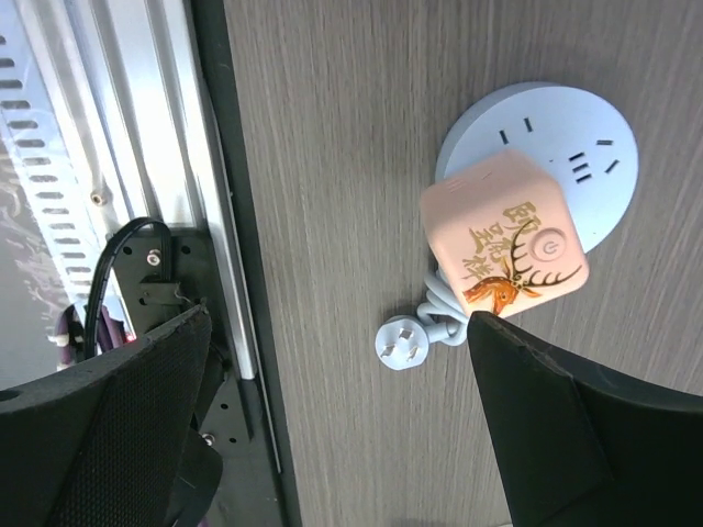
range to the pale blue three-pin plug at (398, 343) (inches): 11
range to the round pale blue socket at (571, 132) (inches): 8
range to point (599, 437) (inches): 3
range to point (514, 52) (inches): 9
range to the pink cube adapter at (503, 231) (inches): 7
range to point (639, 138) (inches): 10
